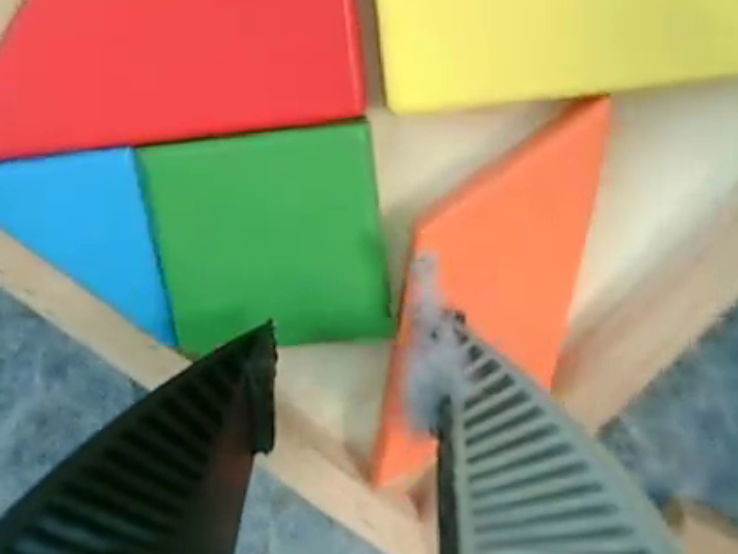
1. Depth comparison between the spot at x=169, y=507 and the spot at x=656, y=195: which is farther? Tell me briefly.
the spot at x=656, y=195
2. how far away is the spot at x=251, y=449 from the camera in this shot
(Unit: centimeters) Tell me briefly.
11.9 cm.
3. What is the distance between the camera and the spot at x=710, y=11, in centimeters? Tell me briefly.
The camera is 10.7 cm from the spot at x=710, y=11.
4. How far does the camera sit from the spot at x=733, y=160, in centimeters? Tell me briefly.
I'd estimate 12.2 cm.
